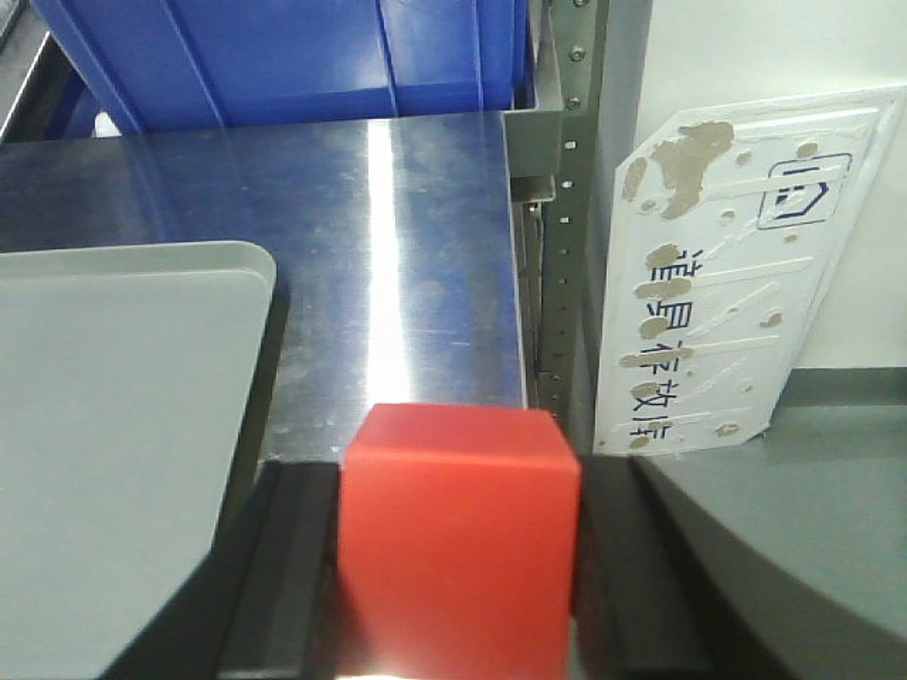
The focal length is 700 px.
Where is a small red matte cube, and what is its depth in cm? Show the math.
Position in the image: (457, 517)
Edge pixels: (337, 539), (575, 546)
Size in the image = √((575 - 337)² + (546 - 539)²) = 238 px
Real size ≈ 3.2 cm
Distance = focal length · real size / size in the image = 700 · 3.2 / 238 = 9.4 cm
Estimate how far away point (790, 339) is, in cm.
104.8
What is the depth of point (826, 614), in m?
0.070
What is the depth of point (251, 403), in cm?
35.8
